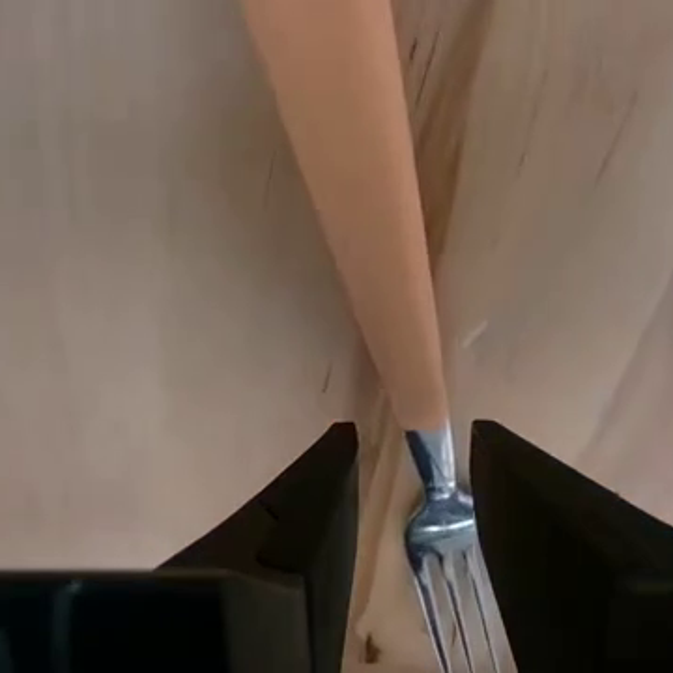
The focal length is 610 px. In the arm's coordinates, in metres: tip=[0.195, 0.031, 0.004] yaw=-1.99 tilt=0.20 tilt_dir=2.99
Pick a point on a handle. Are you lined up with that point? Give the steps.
Handle: pixel (337, 94)
Going straight down, the gripper lands at: (416, 414)
Error right in the picture ≈ -0.014 m
Error up in the picture ≈ 0.058 m
Picture right, in the arm's axes = (cos(yaw), sin(yaw)) = (cos(-1.99), sin(-1.99)) = (-0.407, -0.913)
Picture up, in the arm's axes = (-sin(yaw), cos(yaw)) = (0.913, -0.407)
Move = error right · picture right + error up · picture up = -0.014 · (-0.407, -0.913) + 0.058 · (0.913, -0.407) = (0.059, -0.011) m
Goal = tip + move = (0.195, 0.031) + (0.059, -0.011) = (0.254, 0.020) m
Length of the move = √(0.059² + (-0.011)²) = 0.060 m
Lined up (within 0.02 m)? 0.060 ≥ 0.02, so no
